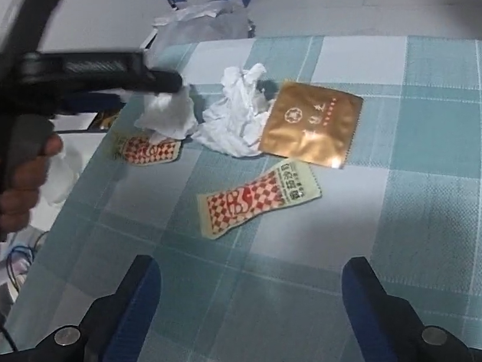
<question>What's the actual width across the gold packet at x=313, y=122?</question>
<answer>Approximately 5.8 cm.</answer>
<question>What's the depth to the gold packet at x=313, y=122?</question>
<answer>23.8 cm, roughly.</answer>
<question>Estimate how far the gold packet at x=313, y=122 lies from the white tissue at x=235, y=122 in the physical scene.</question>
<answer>5.5 cm</answer>
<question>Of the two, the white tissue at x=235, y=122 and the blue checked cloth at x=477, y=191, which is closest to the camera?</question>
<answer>The blue checked cloth is nearer.</answer>
